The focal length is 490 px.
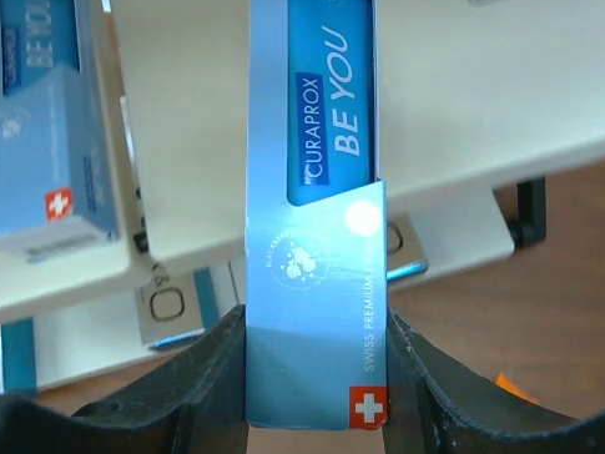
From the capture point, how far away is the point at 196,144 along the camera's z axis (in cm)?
21.5

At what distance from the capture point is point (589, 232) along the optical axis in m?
0.417

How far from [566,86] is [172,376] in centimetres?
20.0

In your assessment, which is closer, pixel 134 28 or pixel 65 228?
pixel 65 228

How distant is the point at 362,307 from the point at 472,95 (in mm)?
130

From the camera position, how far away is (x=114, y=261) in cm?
20.0

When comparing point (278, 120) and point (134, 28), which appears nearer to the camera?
point (278, 120)

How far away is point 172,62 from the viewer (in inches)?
9.10

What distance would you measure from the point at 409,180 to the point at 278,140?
0.084 metres

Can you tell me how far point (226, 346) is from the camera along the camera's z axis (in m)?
0.106

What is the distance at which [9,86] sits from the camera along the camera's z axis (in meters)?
0.196

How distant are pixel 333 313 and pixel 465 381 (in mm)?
45

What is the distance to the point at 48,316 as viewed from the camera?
410 mm

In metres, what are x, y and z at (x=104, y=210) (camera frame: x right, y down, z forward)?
(-0.077, -0.006, 0.194)

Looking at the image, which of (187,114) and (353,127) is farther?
(187,114)

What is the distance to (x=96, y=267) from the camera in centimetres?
20.0

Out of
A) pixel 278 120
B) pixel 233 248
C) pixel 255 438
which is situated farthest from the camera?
pixel 255 438

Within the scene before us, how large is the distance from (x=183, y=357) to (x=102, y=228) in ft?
0.360

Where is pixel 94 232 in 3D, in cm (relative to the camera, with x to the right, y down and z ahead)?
(-8.0, 0.2, 19.0)

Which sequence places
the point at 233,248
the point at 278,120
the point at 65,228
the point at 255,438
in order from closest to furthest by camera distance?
the point at 278,120
the point at 65,228
the point at 233,248
the point at 255,438

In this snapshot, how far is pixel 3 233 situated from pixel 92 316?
251 mm

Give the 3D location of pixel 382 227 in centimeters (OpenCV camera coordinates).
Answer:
(2.1, 0.0, 12.7)

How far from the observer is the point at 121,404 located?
73 mm
